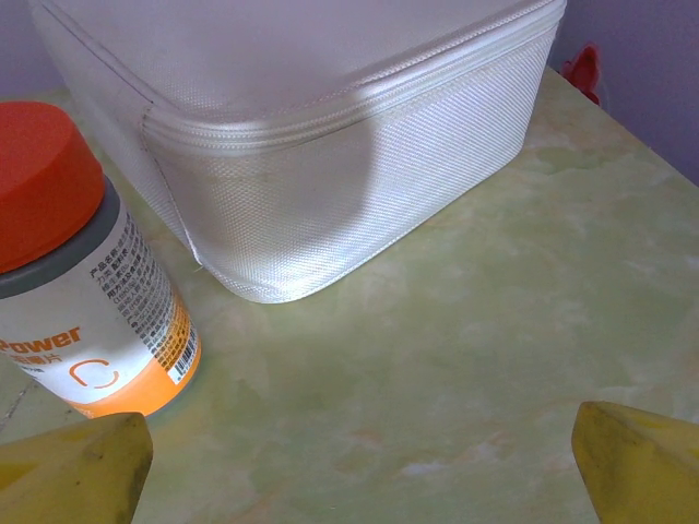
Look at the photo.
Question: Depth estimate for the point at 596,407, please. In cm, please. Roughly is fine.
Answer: around 9 cm

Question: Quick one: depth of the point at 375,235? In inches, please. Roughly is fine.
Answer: around 8 in

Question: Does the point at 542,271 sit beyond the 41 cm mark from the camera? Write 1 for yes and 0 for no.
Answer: 0

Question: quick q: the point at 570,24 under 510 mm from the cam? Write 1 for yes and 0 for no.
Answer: 1

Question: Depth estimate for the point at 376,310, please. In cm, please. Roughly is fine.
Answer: around 20 cm

